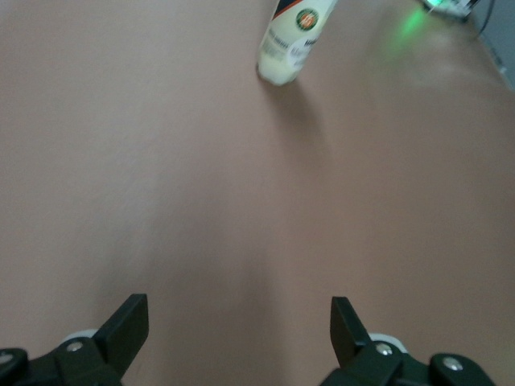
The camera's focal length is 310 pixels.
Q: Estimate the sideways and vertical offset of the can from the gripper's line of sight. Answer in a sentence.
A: The alignment correction needed for the can in the gripper's own frame is 58 millimeters right and 255 millimeters up.
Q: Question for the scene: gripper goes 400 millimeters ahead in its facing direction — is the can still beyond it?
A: no
